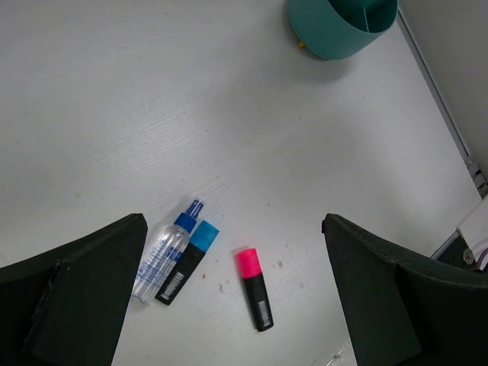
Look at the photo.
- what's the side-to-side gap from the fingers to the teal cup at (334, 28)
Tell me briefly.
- For the teal cup at (334, 28): 129 mm to the right.
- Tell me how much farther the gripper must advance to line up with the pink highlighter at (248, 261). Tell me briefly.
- 85 mm.
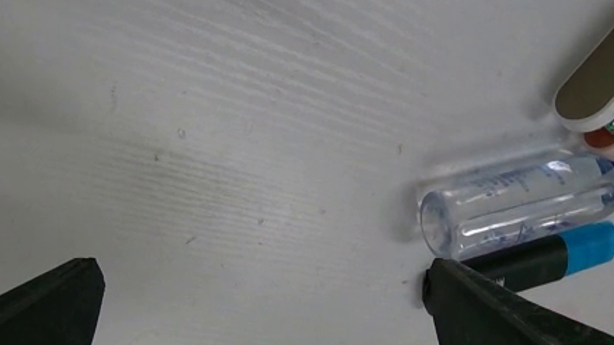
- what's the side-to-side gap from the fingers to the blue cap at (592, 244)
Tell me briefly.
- For the blue cap at (592, 244): 162 mm to the right.
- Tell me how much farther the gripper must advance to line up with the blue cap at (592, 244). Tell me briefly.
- 79 mm.
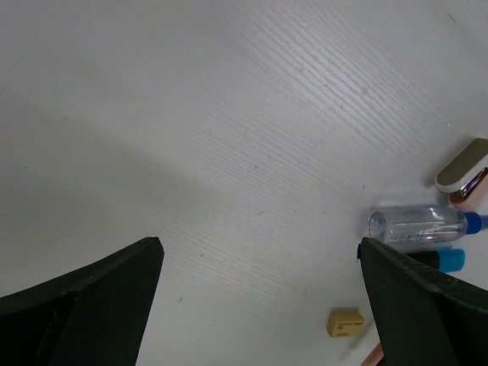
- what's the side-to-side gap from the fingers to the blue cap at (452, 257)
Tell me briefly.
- For the blue cap at (452, 257): 186 mm to the right.
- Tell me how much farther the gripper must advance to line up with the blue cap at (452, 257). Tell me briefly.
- 87 mm.
